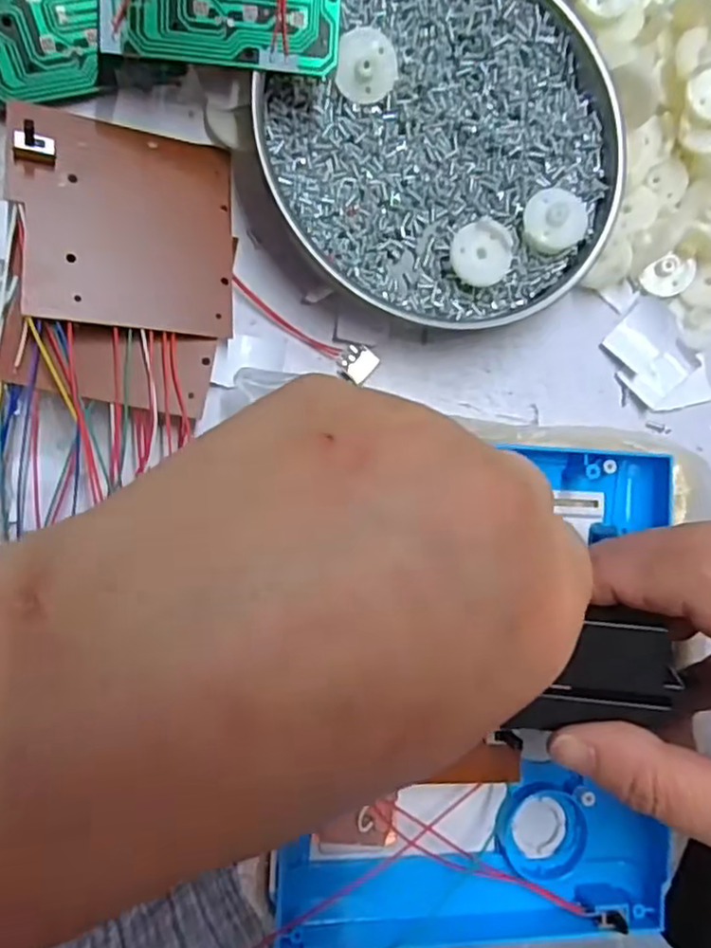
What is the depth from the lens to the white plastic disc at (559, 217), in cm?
24.9
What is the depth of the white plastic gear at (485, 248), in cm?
24.8
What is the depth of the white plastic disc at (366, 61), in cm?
24.0
